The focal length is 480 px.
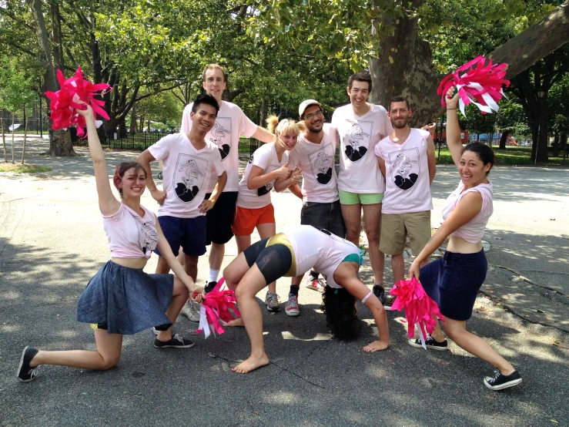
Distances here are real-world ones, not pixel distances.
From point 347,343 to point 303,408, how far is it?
1.10 m

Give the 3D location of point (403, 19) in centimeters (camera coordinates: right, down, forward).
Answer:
(162, -264, 661)

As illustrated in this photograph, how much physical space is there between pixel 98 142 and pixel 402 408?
2657mm

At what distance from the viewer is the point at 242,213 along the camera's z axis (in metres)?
4.76

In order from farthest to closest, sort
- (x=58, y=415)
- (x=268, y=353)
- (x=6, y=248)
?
(x=6, y=248), (x=268, y=353), (x=58, y=415)

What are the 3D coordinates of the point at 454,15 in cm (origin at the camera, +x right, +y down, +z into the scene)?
(502, -585, 1430)

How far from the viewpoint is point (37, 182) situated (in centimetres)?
1255

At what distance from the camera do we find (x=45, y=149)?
79.0ft

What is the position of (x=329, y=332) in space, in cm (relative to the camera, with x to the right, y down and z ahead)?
(40, 104, 425)

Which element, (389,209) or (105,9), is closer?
(389,209)

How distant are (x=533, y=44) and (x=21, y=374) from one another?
636 cm

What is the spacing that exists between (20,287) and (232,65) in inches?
359

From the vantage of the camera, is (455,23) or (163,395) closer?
(163,395)

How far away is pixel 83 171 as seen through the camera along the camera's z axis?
15.2m

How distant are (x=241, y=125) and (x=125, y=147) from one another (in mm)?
25487

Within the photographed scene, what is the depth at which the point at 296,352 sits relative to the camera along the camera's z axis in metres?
3.84

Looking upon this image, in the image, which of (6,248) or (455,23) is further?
(455,23)

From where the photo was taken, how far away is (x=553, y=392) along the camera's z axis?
10.8ft

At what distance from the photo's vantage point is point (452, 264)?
11.6ft

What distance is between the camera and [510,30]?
19609 mm

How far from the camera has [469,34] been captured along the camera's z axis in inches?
612

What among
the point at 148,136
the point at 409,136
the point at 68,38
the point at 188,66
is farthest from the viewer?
the point at 148,136

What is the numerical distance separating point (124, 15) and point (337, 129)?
11721mm
